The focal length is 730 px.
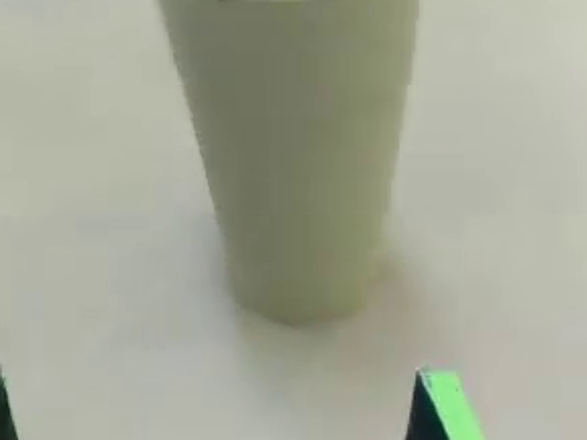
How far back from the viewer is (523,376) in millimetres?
279

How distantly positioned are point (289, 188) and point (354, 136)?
29 mm

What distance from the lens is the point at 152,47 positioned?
448 millimetres

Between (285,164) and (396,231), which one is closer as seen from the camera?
(285,164)

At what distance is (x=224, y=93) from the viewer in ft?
0.691

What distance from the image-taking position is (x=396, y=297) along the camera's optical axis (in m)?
0.309

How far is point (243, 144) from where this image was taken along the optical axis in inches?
8.85

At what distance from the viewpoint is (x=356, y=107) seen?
8.44 inches

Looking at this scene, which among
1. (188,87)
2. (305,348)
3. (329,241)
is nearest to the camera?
(188,87)

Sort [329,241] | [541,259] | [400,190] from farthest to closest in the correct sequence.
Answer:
[400,190]
[541,259]
[329,241]

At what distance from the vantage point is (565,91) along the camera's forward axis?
0.399 m

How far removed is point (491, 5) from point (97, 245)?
302 millimetres

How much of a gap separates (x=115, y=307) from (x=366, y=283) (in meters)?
0.107

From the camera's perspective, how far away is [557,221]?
0.334 metres

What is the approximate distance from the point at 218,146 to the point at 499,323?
0.472ft

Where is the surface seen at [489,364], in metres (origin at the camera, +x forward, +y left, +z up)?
(0.285, -0.079, -0.058)

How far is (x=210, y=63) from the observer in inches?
8.00

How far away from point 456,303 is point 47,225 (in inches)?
7.74

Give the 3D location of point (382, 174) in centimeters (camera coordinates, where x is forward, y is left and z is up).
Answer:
(25.1, -3.1, 1.5)

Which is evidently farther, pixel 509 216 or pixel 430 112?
pixel 430 112

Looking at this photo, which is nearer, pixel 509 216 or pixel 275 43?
pixel 275 43

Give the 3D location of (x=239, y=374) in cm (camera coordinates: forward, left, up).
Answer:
(28.5, 2.1, -6.1)

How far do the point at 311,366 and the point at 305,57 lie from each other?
0.138 metres
